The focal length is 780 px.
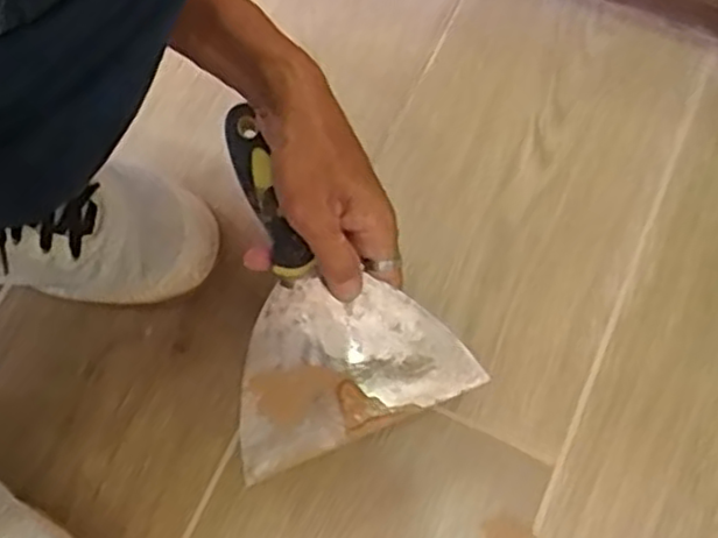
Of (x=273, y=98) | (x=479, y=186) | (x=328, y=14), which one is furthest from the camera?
(x=328, y=14)

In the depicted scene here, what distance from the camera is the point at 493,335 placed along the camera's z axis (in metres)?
0.530

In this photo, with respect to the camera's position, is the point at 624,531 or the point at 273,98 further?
the point at 624,531

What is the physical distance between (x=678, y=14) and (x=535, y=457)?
0.357m

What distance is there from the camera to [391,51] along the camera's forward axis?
60.8cm

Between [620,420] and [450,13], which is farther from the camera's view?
[450,13]

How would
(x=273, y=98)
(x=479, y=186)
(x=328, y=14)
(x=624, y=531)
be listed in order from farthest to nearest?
(x=328, y=14) > (x=479, y=186) > (x=624, y=531) > (x=273, y=98)

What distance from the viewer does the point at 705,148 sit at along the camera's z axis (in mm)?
589

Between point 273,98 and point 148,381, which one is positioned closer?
point 273,98

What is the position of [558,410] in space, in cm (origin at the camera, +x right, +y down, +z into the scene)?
(13.3, 9.4, 52.0)

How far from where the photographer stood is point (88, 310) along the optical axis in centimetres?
54.7

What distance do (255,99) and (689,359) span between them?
0.339m

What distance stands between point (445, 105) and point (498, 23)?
0.089m

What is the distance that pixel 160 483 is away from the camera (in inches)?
19.96

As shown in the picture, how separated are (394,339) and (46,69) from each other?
0.742 feet

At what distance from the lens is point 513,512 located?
50.1 cm

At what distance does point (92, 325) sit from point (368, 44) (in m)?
0.298

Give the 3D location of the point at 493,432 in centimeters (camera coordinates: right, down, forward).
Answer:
(9.0, 10.9, 51.9)

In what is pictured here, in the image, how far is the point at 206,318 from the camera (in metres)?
0.542

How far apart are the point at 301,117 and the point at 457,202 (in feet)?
0.618

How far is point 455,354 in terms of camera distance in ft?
1.442

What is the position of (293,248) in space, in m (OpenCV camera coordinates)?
(-0.037, -0.012, 0.445)

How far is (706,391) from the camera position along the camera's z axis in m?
0.525
